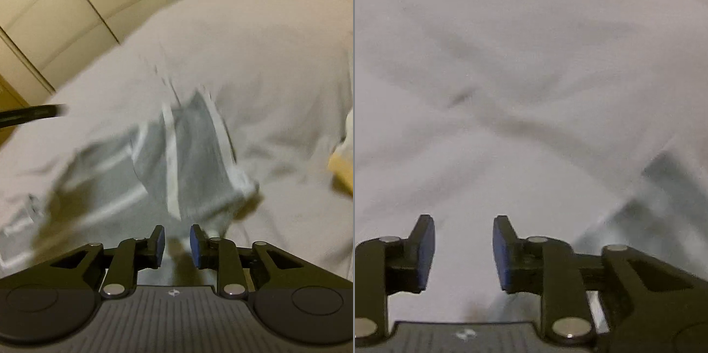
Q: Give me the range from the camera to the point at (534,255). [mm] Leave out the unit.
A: 106
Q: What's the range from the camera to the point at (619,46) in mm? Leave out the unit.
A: 353
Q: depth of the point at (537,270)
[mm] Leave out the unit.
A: 100
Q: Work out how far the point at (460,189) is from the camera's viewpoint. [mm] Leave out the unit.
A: 292
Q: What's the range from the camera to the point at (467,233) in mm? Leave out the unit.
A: 266
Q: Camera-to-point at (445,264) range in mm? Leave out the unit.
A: 250
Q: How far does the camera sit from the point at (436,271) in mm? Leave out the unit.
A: 246
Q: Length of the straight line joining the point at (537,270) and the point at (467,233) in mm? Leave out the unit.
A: 174
